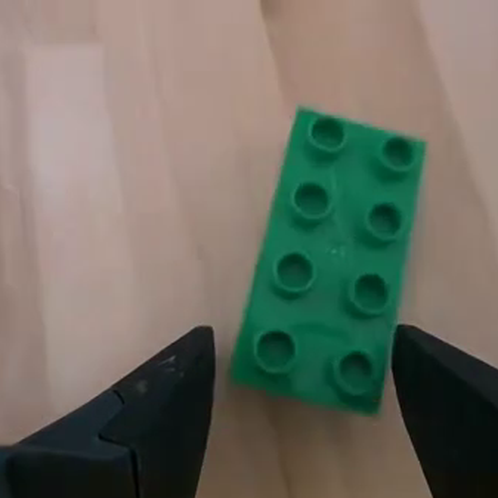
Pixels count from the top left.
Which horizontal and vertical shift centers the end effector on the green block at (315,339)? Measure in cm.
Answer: 0.1 right; 1.1 up
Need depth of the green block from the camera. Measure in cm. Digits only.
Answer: 9.4
